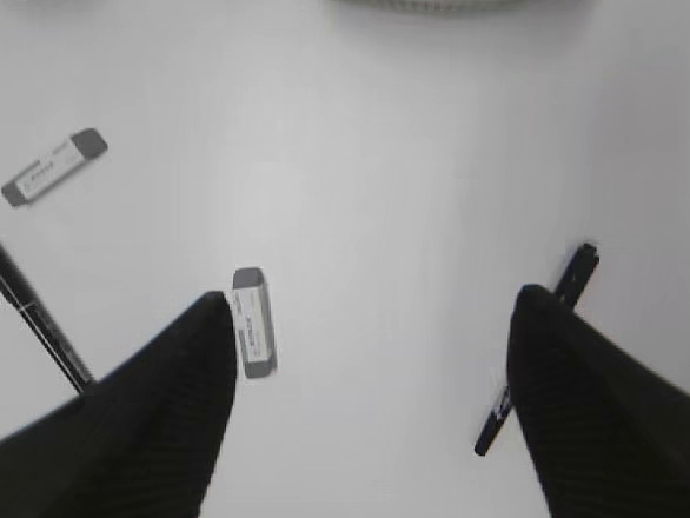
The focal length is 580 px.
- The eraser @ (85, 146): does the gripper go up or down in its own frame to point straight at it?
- You'd move down.
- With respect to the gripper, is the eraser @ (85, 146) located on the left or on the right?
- Looks like left.
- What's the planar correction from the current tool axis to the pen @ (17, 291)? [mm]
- It's 207 millimetres to the left and 111 millimetres down in the gripper's frame.
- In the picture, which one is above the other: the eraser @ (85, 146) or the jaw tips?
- In the picture, the eraser @ (85, 146) is above the jaw tips.
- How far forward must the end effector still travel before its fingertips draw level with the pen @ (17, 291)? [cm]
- 20.0 centimetres.
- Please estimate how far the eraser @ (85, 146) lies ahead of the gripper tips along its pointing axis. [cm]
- The eraser @ (85, 146): 21.9 centimetres.
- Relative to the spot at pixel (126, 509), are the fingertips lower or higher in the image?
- The fingertips are higher in the image.
